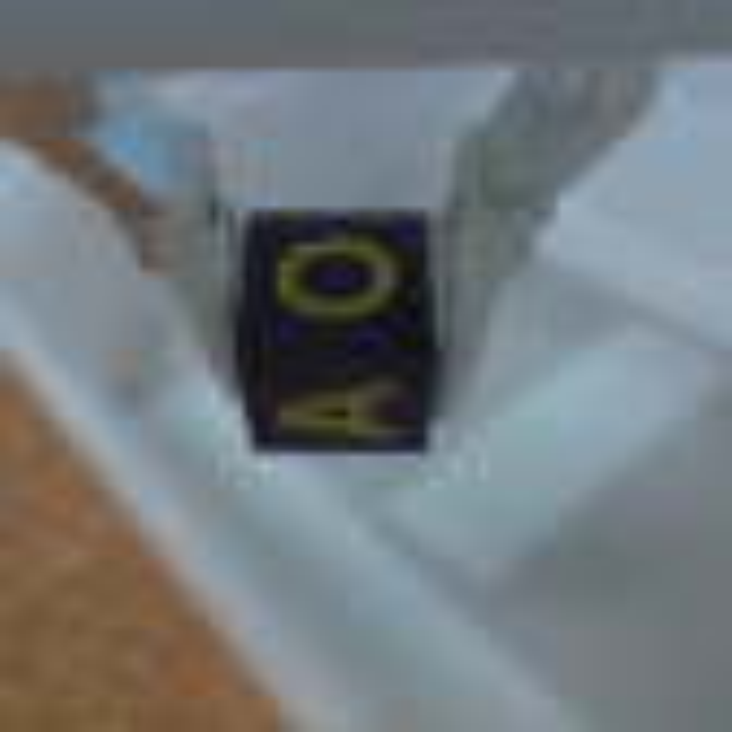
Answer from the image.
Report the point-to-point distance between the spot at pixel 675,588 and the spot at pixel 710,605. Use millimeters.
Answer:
It's about 11 millimetres.
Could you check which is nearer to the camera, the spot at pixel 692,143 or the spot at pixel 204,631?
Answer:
The closer one is the spot at pixel 204,631.
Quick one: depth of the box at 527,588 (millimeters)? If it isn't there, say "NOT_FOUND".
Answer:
The depth is 285 millimetres.
